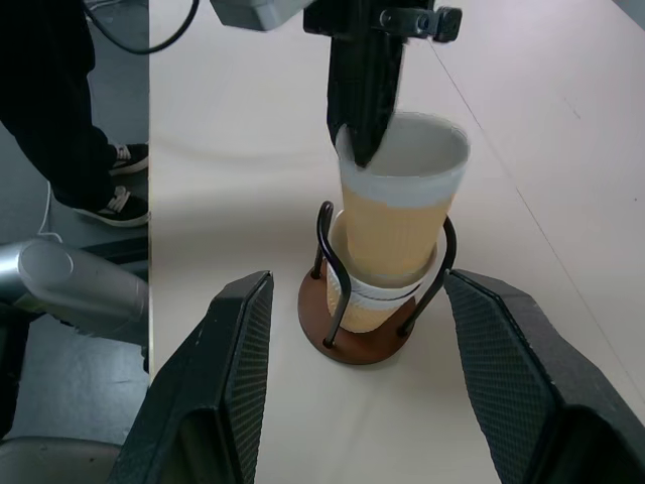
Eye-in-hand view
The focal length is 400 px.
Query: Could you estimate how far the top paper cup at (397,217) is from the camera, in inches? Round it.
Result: 8 in.
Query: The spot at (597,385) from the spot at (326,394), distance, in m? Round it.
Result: 0.27 m.
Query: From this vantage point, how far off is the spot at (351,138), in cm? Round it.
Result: 20 cm.
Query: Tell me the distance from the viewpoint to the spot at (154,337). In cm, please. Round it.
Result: 33 cm.
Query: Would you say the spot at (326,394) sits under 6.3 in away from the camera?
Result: No.
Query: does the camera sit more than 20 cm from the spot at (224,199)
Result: Yes.
